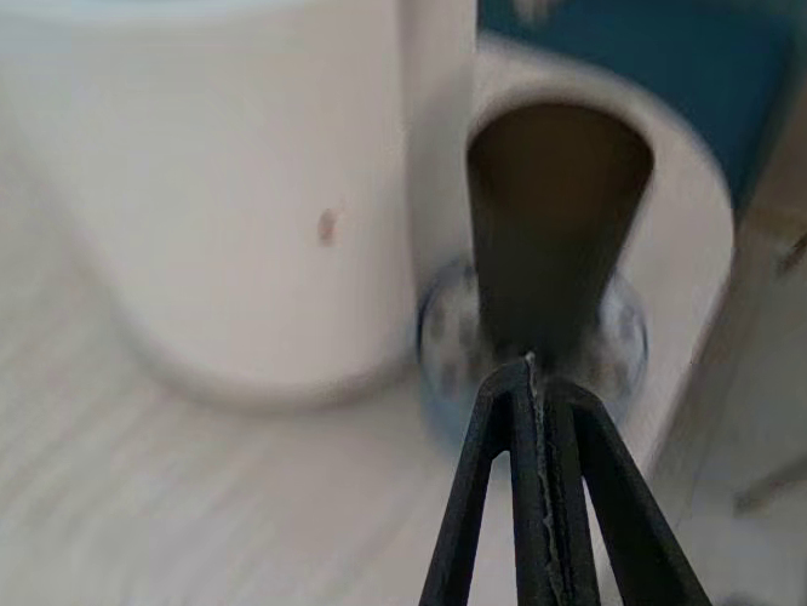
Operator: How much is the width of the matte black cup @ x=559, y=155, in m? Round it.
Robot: 0.06 m
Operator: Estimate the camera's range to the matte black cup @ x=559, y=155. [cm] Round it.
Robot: 35 cm
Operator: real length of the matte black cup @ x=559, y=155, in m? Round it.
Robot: 0.12 m
